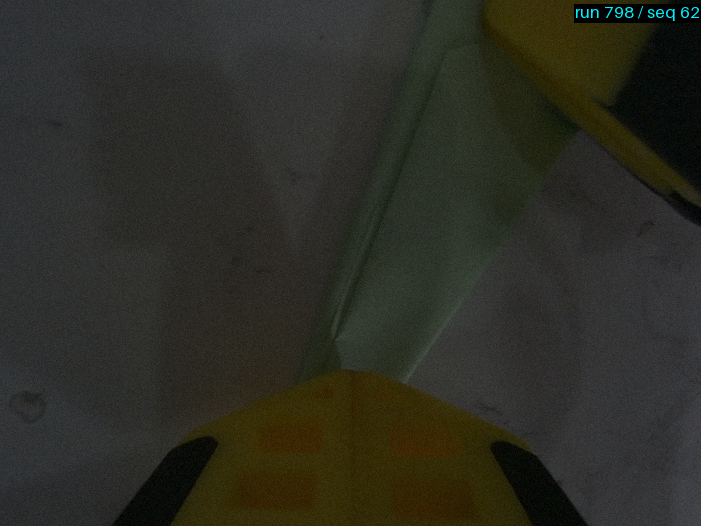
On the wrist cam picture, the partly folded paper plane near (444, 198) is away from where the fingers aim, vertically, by 3.4 centimeters up.
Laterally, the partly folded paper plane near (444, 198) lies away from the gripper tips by 2.2 centimeters right.
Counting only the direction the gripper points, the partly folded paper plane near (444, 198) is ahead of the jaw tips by 3.2 centimeters.
